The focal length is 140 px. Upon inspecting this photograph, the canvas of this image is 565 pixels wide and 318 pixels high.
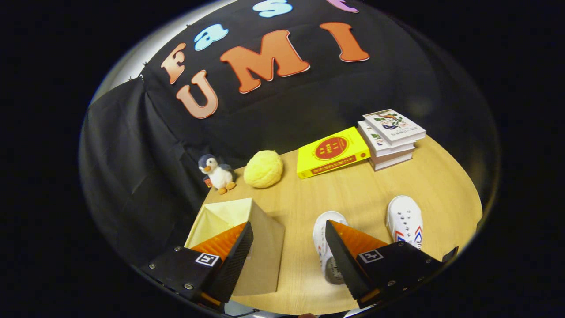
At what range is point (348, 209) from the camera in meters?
0.35

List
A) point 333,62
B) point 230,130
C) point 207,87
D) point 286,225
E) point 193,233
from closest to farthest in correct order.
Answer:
point 193,233 → point 286,225 → point 333,62 → point 207,87 → point 230,130

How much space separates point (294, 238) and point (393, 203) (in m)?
0.27

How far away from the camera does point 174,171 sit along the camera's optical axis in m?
0.89

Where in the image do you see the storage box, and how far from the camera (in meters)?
(262, 250), 0.246 meters

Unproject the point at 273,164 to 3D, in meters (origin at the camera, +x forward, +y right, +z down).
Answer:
(0.525, -0.052, -0.002)

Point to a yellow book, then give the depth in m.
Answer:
(332, 152), 0.487 m

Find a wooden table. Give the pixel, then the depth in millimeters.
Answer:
(353,194), 380 millimeters

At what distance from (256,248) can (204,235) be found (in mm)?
193

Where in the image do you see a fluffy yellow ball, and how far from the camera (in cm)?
(263, 168), 51.0 cm

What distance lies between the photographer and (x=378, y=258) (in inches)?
2.17

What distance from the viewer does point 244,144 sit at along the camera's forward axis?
0.84 m

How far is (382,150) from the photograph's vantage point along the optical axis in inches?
14.91

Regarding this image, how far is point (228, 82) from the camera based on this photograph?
576 mm

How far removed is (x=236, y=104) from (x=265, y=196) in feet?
1.80

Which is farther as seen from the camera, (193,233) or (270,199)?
(270,199)

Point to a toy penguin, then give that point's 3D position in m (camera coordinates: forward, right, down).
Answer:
(216, 173), at (0.644, -0.343, 0.049)

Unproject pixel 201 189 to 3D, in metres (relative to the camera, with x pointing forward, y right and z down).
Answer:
(1.056, -0.728, 0.238)

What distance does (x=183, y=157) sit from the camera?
3.024ft

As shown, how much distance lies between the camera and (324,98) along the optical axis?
59.8cm

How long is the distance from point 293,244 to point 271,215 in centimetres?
14.4

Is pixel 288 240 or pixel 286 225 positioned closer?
pixel 288 240
